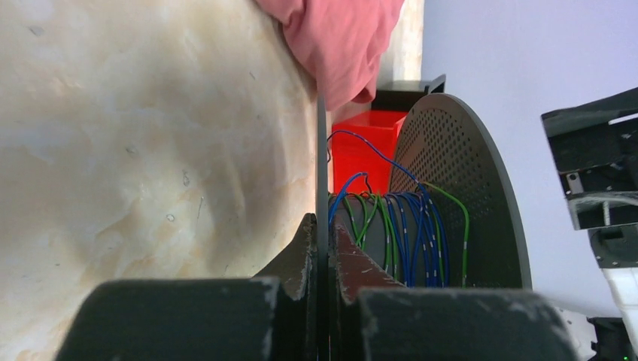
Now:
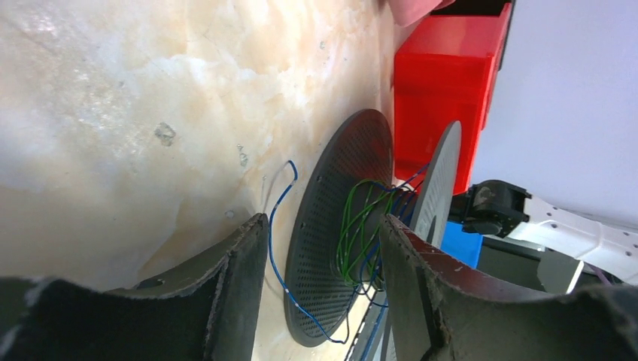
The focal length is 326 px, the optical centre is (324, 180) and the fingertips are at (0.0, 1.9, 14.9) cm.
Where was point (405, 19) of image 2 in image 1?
[330, 105]
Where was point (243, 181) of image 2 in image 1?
[184, 196]
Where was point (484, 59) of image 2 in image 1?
[391, 130]
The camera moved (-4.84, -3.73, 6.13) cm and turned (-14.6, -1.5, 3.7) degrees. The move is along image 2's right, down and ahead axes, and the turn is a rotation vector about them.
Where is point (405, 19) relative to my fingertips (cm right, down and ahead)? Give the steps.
Match in image 1: (330, 105)
Lens distortion: small
With the camera's turn undone = (330, 105) rotated by (14.6, 1.5, -3.7) degrees = (331, 9)
Parallax in x = 331 − 405 = -74 px
Pixels from centre = 331 − 324 = 7 px
Depth = (focal length × move right − pixels from centre × move ahead) / parallax = (326 × (-4.84) − 7 × 6.13) / (-74) = (-1577.84 − 42.91) / (-74) = -1620.75 / (-74) = 21.9 cm
Right of the camera = (x − centre x) × depth / focal length = (405 − 324) × 21.9 / 326 = 5.4 cm
Down from the camera = (y − centre y) × depth / focal length = (19 − 180) × 21.9 / 326 = -10.8 cm
Offset = (right, down, depth) − fingertips = (5.4, -10.8, 21.9) − (0.0, 1.9, 14.9) = (5.4, -12.7, 7.0) cm
Is that point where the fingertips would close? no
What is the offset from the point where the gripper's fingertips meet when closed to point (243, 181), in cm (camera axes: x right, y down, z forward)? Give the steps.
Match in image 1: (184, 196)
Lens distortion: small
With the camera's turn undone = (184, 196) rotated by (14.6, 1.5, -3.7) degrees = (190, 121)
Parallax in y = 121 − 181 = -60 px
Pixels from centre = 121 − 180 = -59 px
Depth = (focal length × move down − pixels from centre × move ahead) / parallax = (326 × (-3.73) − (-59) × 6.13) / (-60) = (-1215.98 − (-361.67)) / (-60) = -854.31 / (-60) = 14.2 cm
Right of the camera = (x − centre x) × depth / focal length = (243 − 324) × 14.2 / 326 = -3.5 cm
Down from the camera = (y − centre y) × depth / focal length = (181 − 180) × 14.2 / 326 = 0.0 cm
Offset = (right, down, depth) − fingertips = (-3.5, 0.0, 14.2) − (0.0, 1.9, 14.9) = (-3.5, -1.9, -0.7) cm
Is that point where the fingertips would close? maybe
